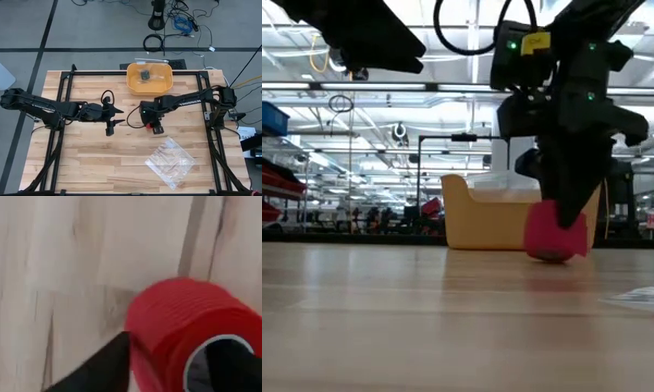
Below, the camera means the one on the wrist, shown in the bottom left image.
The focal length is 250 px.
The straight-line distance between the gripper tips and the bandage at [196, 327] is 1.0 inches.
